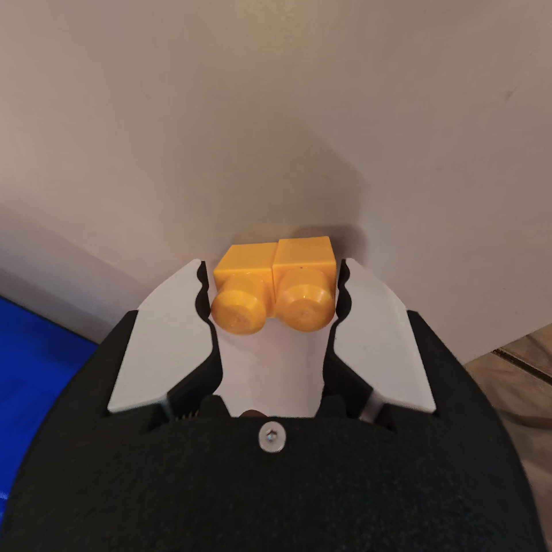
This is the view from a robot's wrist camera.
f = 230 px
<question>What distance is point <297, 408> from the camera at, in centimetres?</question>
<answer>23.0 centimetres.</answer>
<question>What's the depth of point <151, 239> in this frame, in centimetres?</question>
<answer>15.7 centimetres.</answer>
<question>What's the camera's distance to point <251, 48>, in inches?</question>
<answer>4.2 inches.</answer>
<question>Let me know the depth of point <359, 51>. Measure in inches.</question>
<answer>4.1 inches.</answer>
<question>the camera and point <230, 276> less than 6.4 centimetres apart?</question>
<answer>No.</answer>
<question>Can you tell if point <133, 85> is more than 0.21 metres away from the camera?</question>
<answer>No.</answer>
